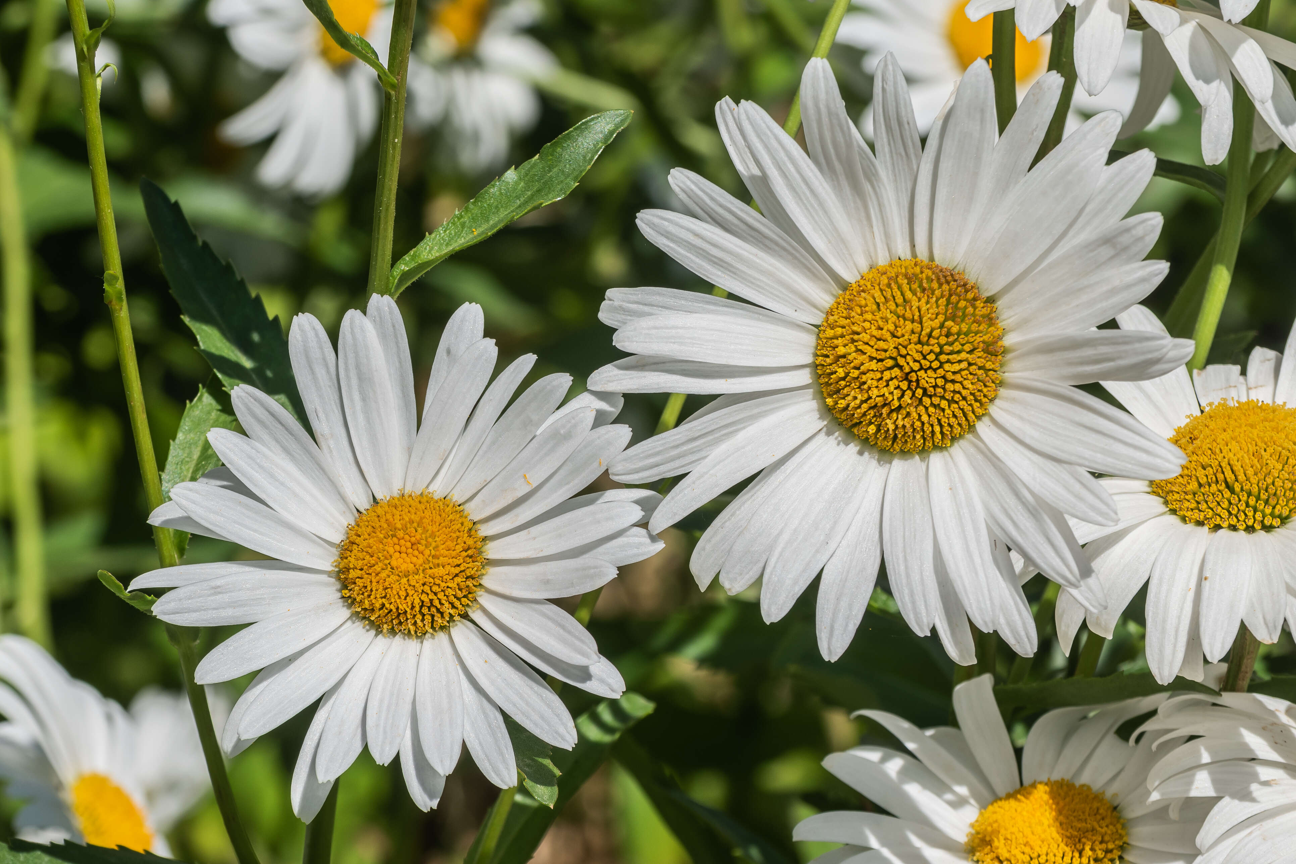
Is the white daisy flower at column 901, row 356 less than 0.09 m out from the lens? Write 1 for yes and 0 for no.
=> 0
Estimate depth: the yellow disc floret at column 909, row 356. Tell me briefly.
=> Maybe 0.223 m.
How far back from the lens is the spot at column 568, row 446? Tell me briefly.
=> It's 0.216 m away.
Give me the range from the camera to the narrow lance-shaped leaf at column 515, row 196. Tell me briefly.
=> Roughly 0.223 m.
camera to the green leaf at column 220, row 308 distance pls
Tell me briefly.
=> Roughly 0.241 m from the viewpoint.
what is distance of the spot at column 783, row 277 to the camera
Tell me briefly.
=> Looks like 0.226 m.
Give me the range from the camera to the spot at column 411, row 720. Tell me briefly.
=> Estimated at 0.217 m.
